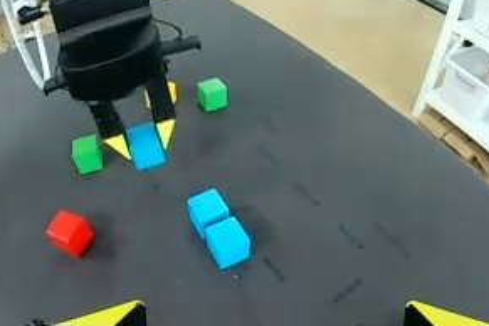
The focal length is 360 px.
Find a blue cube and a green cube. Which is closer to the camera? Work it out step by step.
Blue cube: at (227, 237), depth ~ 30.2 cm
Green cube: at (212, 89), depth ~ 44.3 cm
Compare the depths: 30.2 < 44.3
Closer to the camera: blue cube
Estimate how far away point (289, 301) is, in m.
0.299
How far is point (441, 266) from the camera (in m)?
0.335
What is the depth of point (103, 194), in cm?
35.4
